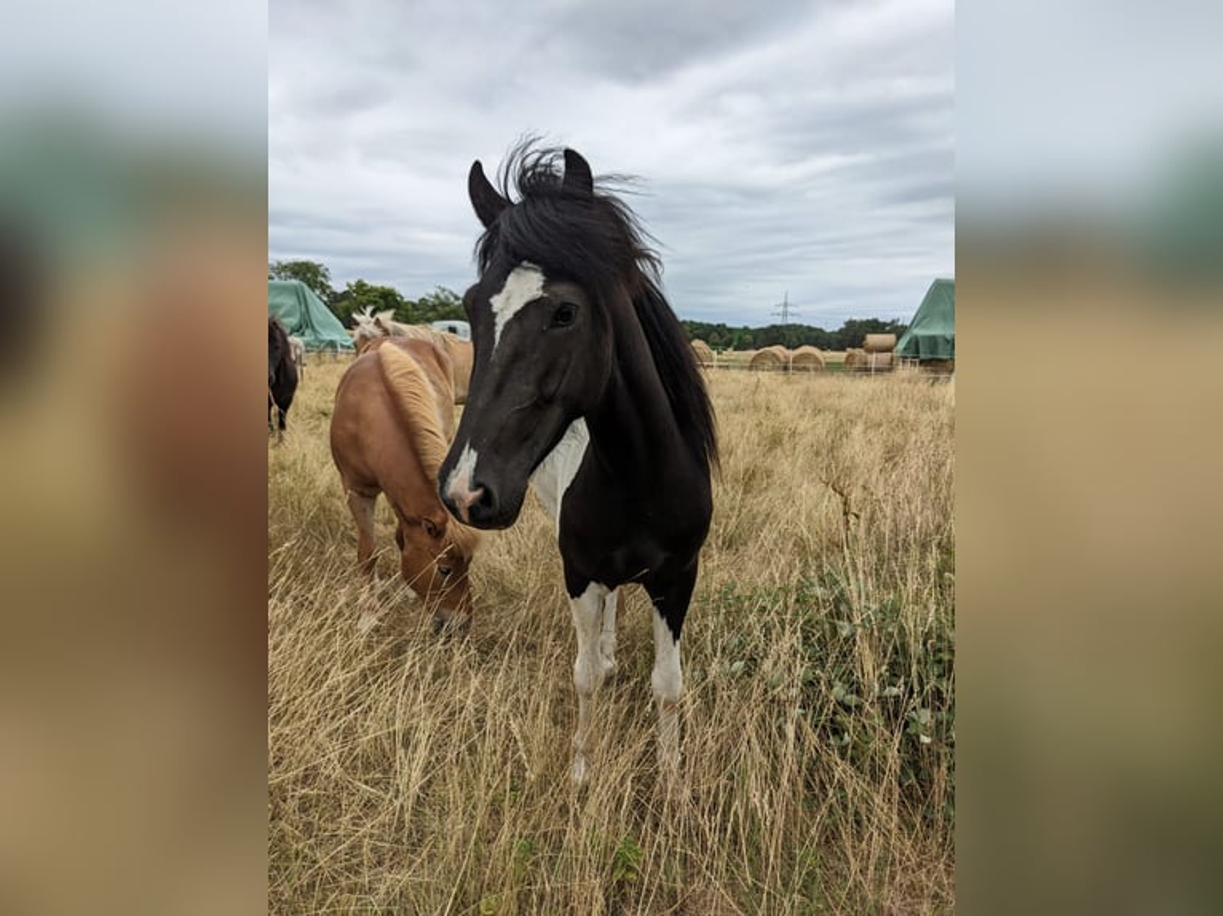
How far is the black and white pinto horse at <583, 414> from me, looking through this camera, in centimetres? Answer in JSON.
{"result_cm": 178}
